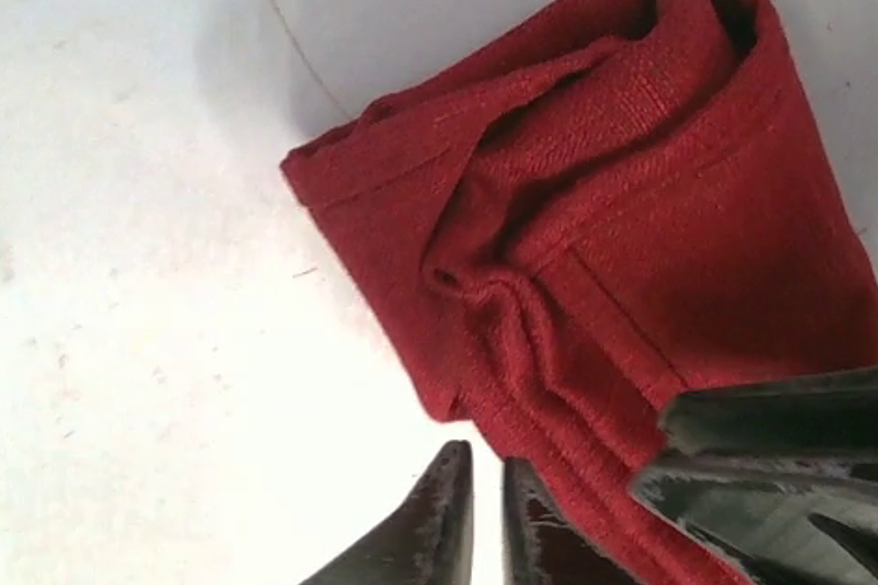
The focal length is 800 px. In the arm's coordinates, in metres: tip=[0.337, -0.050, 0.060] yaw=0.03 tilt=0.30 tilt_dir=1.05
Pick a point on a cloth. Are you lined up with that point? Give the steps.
Cloth: at (576, 205)
Going straight down, the gripper lands at: (461, 381)
Gap right in the image ≈ 0.022 m
Gap up in the image ≈ 0.039 m
Image right, in the arm's axes = (cos(yaw), sin(yaw)) = (cos(0.03), sin(0.03)) = (1.000, 0.030)
Image up, in the arm's axes = (-sin(yaw), cos(yaw)) = (-0.030, 1.000)
Move = gap right × image right + gap up × image up = 0.022 × (1.000, 0.030) + 0.039 × (-0.030, 1.000) = (0.021, 0.040) m
New position = tip + move = (0.337, -0.050) + (0.021, 0.040) = (0.358, -0.010) m
Distance to move = √(0.021² + 0.040²) = 0.045 m
Lined up (within 0.02 m)? 0.045 ≥ 0.02, so no
